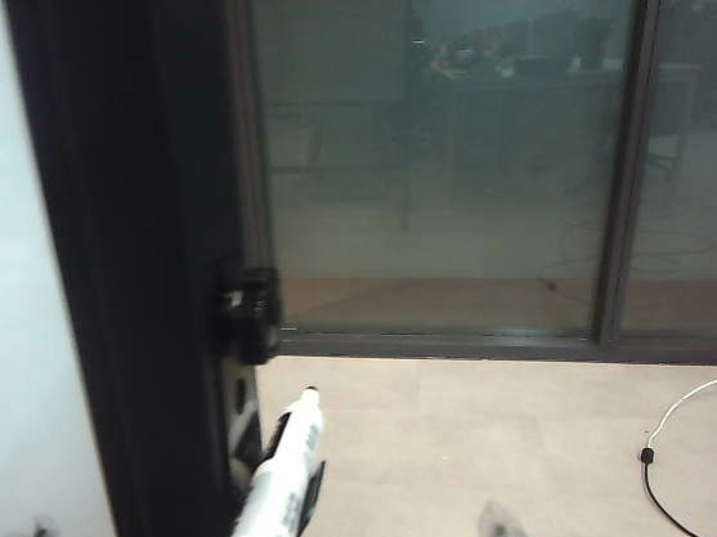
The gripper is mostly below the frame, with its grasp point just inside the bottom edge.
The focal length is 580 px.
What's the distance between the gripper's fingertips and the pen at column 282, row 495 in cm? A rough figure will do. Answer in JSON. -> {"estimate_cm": 4}
